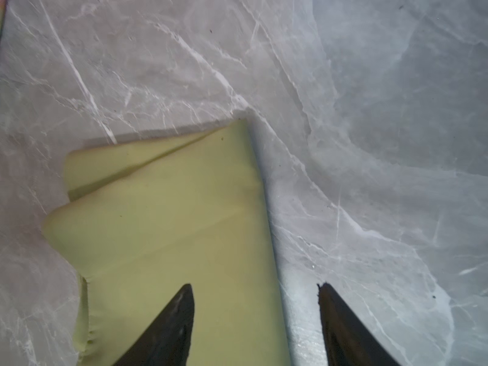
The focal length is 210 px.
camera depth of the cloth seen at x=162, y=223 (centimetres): 18.6
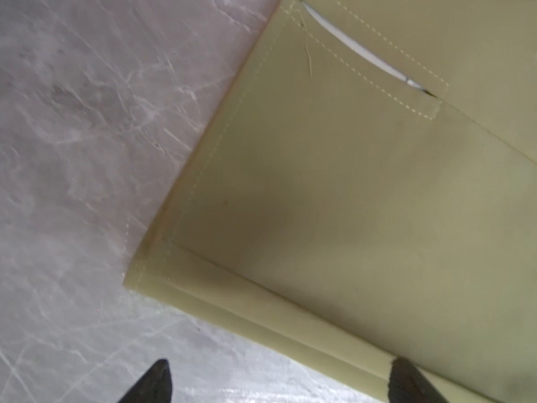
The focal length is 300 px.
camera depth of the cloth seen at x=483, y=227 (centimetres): 15.9
